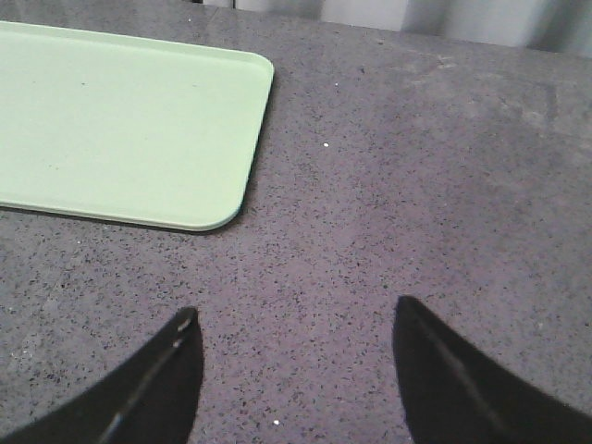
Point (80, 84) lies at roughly 0.476 m from the camera.
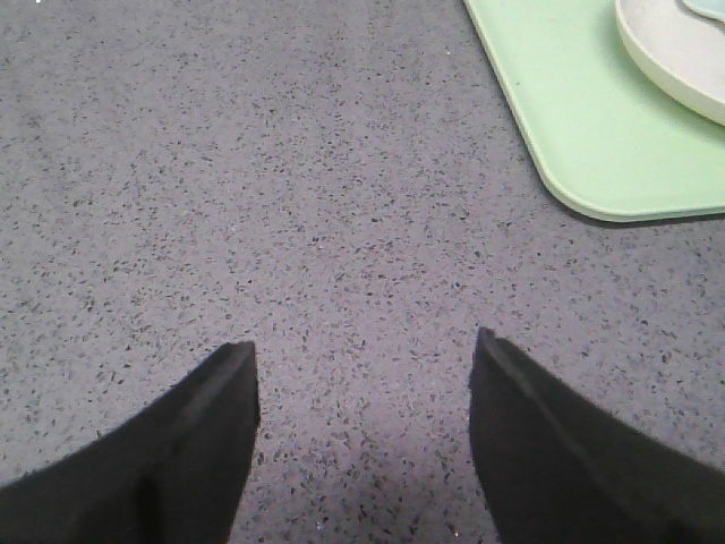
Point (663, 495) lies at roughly 0.064 m from the camera.
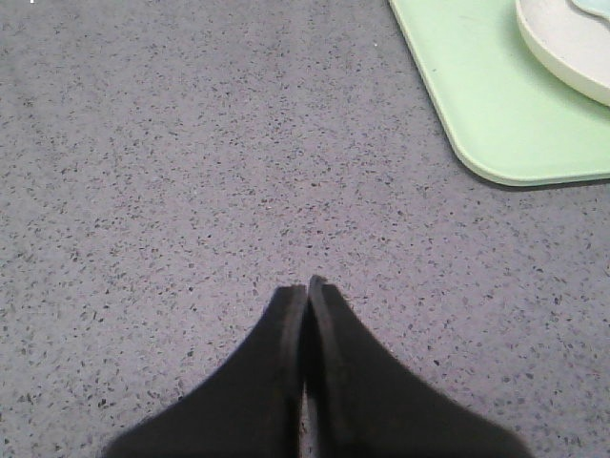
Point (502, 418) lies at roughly 0.202 m from the camera.
